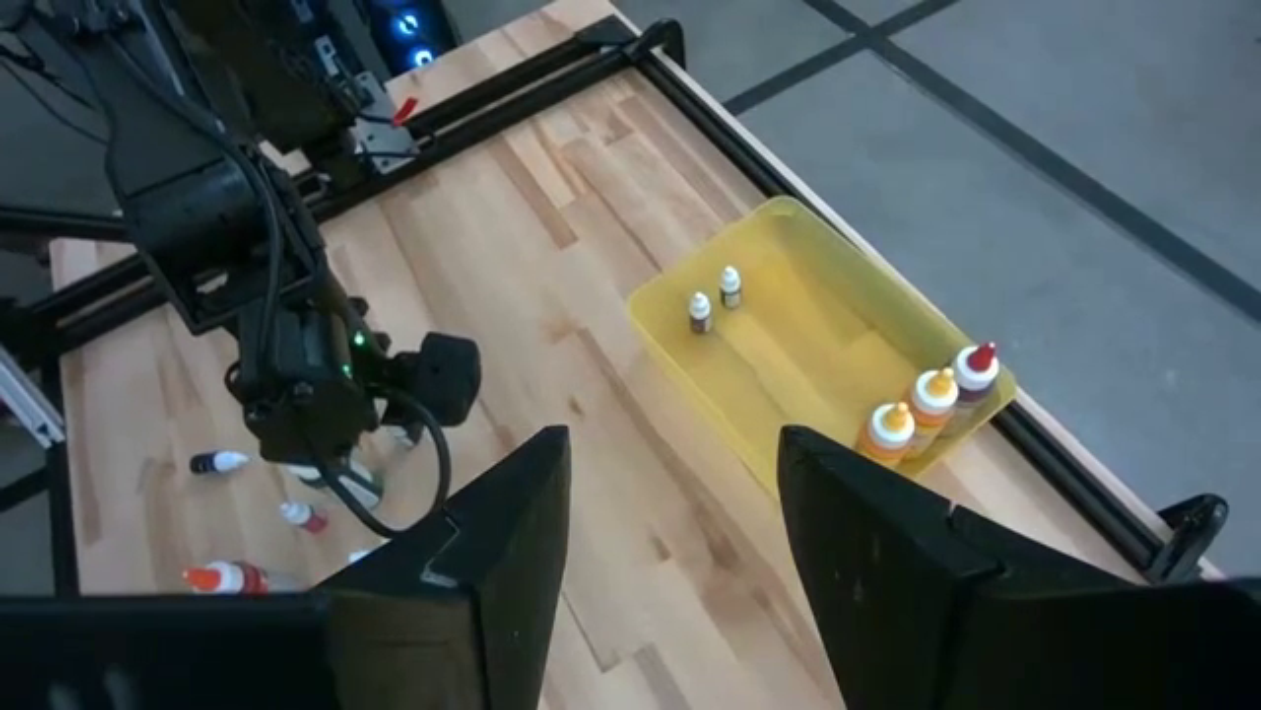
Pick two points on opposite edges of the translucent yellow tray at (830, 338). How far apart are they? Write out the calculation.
Real span ~ 19.5 cm
Opposite edges: (699, 406), (870, 260)
Span in the image = sqrt((870 - 699)**2 + (406 - 260)**2) = 225 px
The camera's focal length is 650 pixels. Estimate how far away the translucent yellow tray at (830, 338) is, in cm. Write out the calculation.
Distance from the camera = focal length * real span / span in the image = 650 * 19.5 / 225 = 56.3 cm
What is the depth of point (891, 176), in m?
1.74
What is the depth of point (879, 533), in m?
0.08
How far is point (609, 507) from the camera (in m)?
0.52
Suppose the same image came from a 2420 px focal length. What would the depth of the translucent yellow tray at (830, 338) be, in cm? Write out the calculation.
Distance from the camera = focal length * real span / span in the image = 2420 * 19.5 / 225 = 209.7 cm
